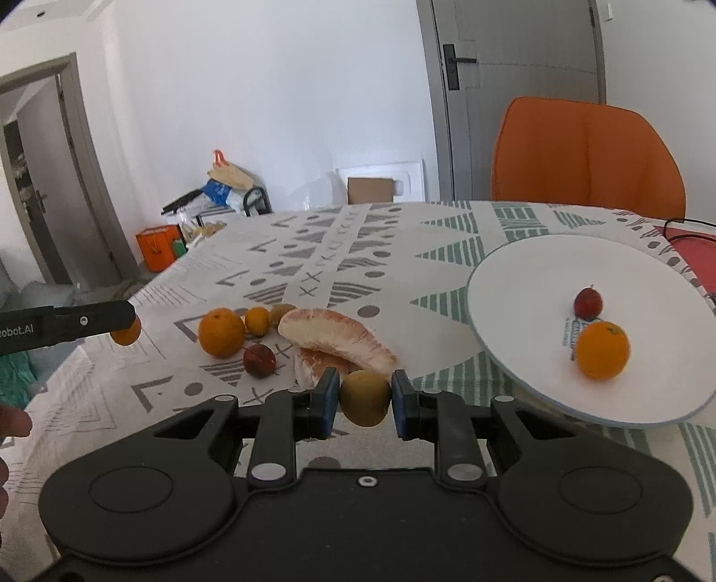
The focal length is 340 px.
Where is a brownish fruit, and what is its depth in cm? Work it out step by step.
Location: (259, 360)
Endpoints: (257, 344), (262, 378)
Size in pixels = sqrt((262 - 257)^2 + (378 - 344)^2) = 34 px
Physical size ≈ 2.5 cm
Depth = focal length * physical size / size in pixels = 340 * 2.5 / 34 = 25.0 cm
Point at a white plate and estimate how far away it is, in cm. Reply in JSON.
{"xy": [523, 289], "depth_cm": 24.5}
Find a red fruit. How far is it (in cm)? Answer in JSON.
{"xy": [587, 304], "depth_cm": 21.3}
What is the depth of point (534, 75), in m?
1.15
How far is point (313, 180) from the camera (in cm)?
174.3
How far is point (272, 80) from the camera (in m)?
1.45
